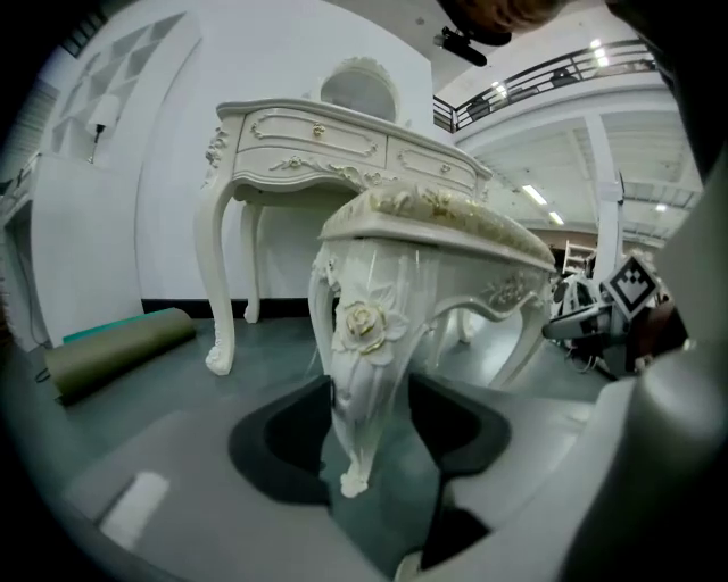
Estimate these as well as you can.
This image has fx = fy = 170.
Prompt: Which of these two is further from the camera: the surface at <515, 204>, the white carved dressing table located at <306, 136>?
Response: The surface at <515, 204>

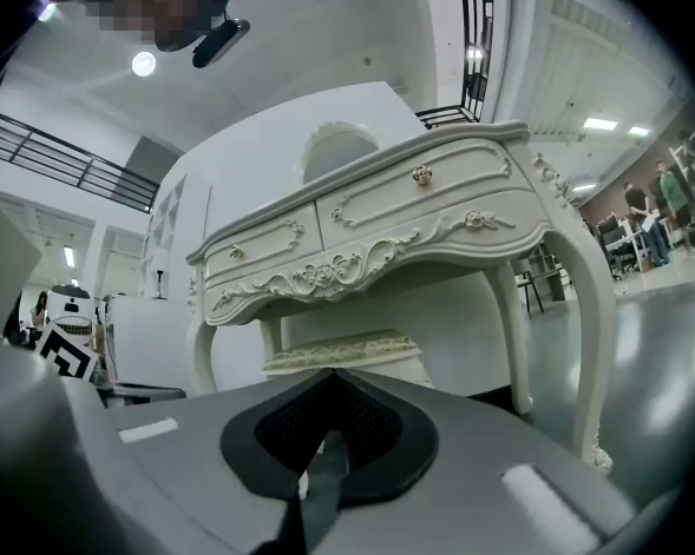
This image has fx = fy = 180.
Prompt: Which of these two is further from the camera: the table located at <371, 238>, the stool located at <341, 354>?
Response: The stool

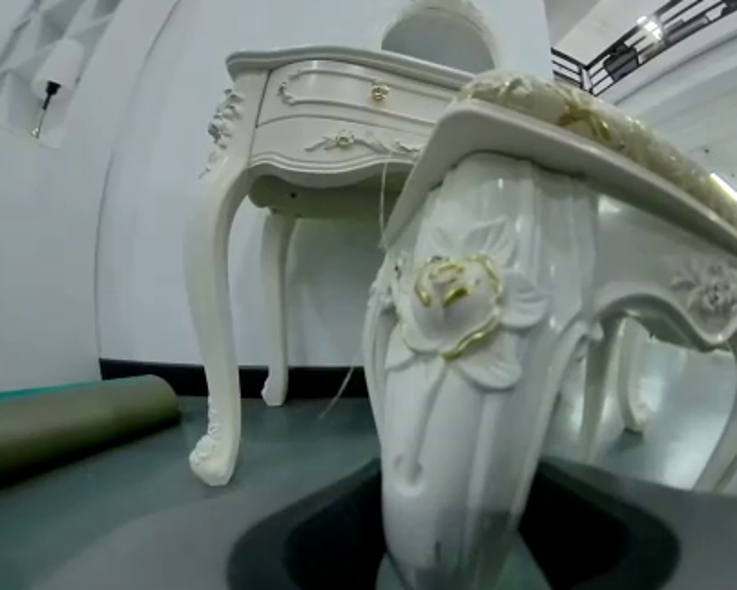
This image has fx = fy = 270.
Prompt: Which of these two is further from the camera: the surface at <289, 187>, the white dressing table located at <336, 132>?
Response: The surface at <289, 187>

